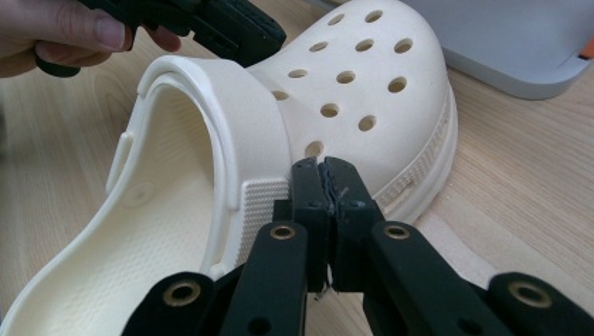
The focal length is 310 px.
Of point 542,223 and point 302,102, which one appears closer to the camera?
point 302,102

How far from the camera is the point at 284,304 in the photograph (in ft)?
0.17

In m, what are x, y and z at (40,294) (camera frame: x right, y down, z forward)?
(-0.105, 0.052, 0.125)

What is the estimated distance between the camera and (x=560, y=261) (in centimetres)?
13.7

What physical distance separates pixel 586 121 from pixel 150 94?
0.22 metres

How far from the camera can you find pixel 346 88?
0.398 ft

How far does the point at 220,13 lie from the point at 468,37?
0.523ft

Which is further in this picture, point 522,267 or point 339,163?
point 522,267

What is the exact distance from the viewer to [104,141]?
0.26 metres

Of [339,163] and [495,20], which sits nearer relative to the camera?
[339,163]

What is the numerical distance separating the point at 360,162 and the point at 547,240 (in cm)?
10.7

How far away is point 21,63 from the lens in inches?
7.19

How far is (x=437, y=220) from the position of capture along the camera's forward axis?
15.9cm

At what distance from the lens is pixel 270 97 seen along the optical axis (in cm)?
8.7

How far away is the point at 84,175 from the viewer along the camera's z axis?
9.51 inches

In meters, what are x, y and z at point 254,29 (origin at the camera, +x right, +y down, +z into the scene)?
(-0.021, -0.068, 0.150)

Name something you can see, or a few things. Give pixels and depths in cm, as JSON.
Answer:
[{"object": "clog", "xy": [350, 75], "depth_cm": 13.0}]

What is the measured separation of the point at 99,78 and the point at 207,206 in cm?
24.6
